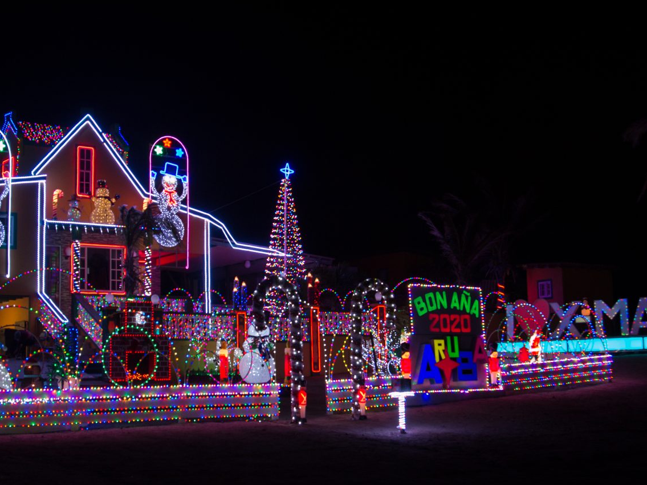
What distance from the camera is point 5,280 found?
25335 mm

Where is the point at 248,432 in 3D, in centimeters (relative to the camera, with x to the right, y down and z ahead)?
(-121, 308, 1391)

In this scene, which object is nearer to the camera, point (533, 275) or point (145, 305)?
point (145, 305)

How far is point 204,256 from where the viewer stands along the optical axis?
2890 centimetres

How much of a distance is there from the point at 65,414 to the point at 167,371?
13.9ft

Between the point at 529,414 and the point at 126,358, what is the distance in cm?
825

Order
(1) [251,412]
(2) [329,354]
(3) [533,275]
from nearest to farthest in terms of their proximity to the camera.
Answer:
(1) [251,412] → (2) [329,354] → (3) [533,275]

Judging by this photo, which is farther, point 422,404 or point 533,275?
point 533,275

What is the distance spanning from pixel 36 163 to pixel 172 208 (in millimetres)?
4534

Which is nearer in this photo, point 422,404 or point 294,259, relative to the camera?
point 422,404

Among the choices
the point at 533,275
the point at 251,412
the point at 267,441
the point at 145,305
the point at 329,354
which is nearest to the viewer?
the point at 267,441

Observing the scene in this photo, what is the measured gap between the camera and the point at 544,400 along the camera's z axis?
744 inches

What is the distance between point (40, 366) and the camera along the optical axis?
19.2 metres

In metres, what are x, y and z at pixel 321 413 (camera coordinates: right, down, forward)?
(-0.04, 3.37, 16.91)

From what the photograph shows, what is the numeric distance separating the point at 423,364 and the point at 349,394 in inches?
62.7

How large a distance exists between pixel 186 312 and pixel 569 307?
47.9 feet

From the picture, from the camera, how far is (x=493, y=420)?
606 inches

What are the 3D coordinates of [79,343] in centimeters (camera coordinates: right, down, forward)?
(-682, 283, 2396)

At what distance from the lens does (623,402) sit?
702 inches

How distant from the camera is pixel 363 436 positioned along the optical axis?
1325 cm

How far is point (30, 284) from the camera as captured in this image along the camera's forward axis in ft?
83.8

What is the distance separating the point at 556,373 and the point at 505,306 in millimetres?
4183

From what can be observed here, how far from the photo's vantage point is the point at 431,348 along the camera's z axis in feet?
56.2
